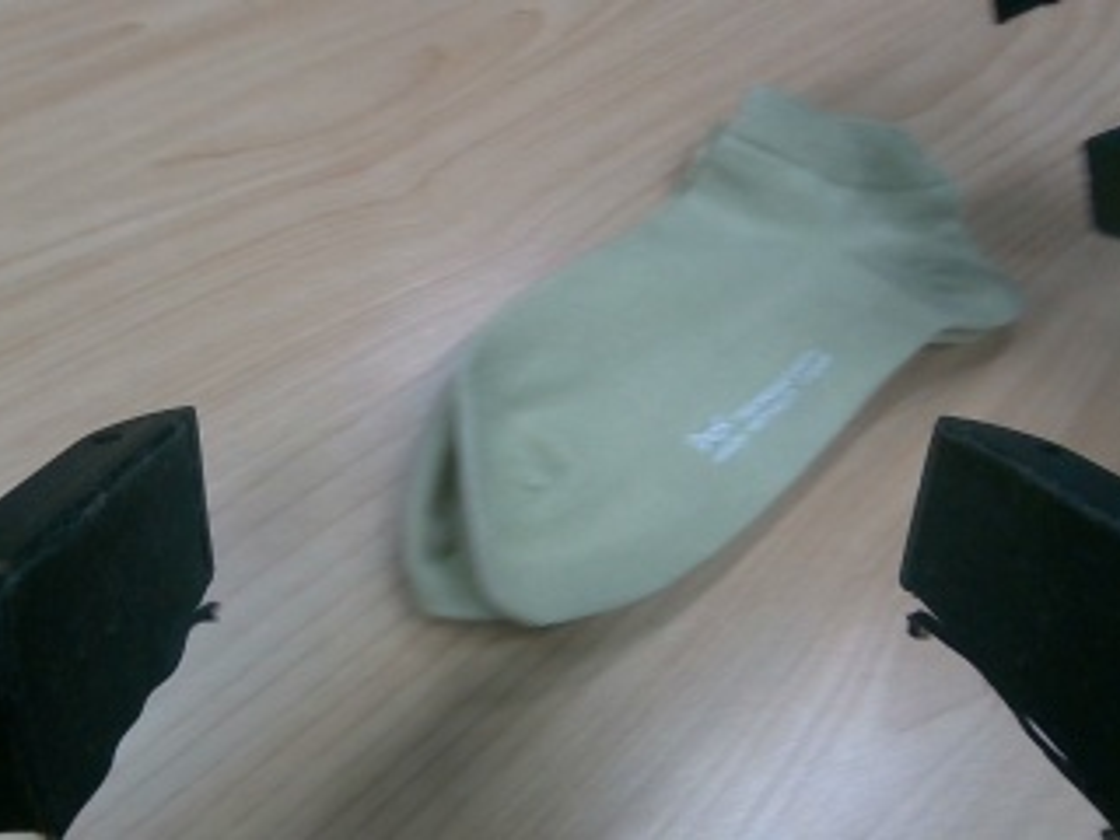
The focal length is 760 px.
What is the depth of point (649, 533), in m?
0.17
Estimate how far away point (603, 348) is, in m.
0.19
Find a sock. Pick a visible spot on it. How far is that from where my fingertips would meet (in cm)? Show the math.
Where the fingertips would meet: at (551, 471), depth ≈ 11.4 cm
Sock: at (691, 393), depth ≈ 19.3 cm
Ahead = object depth - fingertip depth = 19.3 - 11.4 = 7.9 cm
Right of the fingertips ≈ 4.2 cm
Down from the fingertips ≈ -1.4 cm
Total distance = √(ahead² + right² + down²) = √(7.9² + 4.2² + (-1.4)²) = 9.1 cm
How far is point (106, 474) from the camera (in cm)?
7.5
